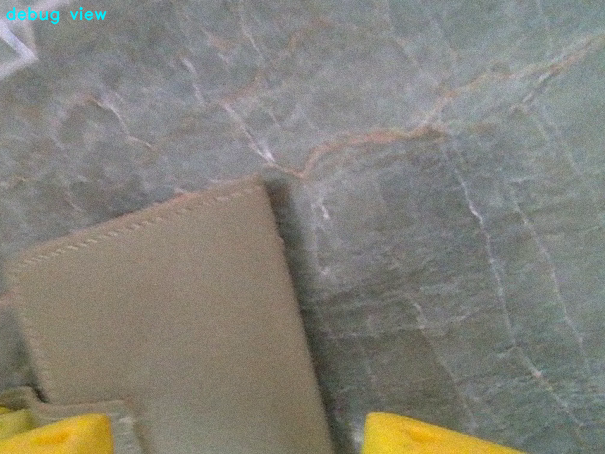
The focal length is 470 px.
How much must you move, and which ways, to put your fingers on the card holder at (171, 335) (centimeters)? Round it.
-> Left: 2 cm; up: 1 cm; forward: 2 cm.
